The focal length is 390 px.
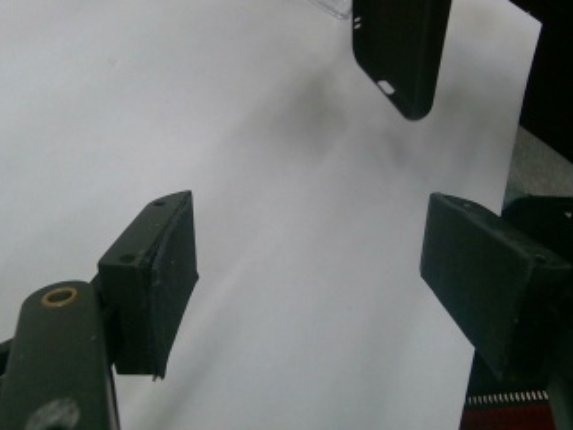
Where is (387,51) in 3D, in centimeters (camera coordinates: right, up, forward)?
(5.2, 8.5, 20.3)

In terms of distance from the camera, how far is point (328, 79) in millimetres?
267

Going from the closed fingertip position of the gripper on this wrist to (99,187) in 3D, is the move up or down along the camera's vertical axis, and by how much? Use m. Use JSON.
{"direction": "up", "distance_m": 0.019}

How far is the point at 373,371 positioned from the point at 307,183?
0.331 ft

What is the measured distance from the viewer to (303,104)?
9.70 inches

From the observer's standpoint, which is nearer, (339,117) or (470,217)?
(470,217)

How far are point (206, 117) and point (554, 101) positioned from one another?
1.27 m

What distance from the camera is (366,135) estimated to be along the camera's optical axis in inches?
9.95

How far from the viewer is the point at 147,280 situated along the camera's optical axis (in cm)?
6.9

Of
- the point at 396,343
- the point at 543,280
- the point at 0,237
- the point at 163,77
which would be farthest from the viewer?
the point at 163,77

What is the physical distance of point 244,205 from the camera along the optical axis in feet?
0.64

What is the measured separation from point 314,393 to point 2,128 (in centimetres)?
18.3

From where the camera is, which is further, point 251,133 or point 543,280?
point 251,133

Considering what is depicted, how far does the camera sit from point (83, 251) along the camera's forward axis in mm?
158

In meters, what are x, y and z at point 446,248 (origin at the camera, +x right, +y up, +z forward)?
(0.040, -0.008, 0.100)

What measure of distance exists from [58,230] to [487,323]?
15.9cm

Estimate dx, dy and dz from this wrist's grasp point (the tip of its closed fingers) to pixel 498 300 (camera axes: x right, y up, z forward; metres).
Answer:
(0.038, -0.011, -0.033)

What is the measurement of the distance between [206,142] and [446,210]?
0.14 meters

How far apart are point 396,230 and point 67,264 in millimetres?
167

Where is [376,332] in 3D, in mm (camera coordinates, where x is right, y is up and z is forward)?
(43, -56, 188)

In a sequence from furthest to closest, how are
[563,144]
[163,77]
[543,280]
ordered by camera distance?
[563,144] → [163,77] → [543,280]

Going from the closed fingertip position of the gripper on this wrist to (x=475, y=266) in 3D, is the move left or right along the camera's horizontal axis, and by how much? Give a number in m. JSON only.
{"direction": "right", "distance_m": 0.037}

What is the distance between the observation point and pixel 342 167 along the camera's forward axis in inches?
9.15

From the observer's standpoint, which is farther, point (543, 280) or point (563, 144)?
point (563, 144)

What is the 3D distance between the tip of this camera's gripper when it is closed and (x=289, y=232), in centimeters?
8.5

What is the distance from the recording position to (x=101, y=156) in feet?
0.60

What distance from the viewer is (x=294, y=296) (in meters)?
0.18
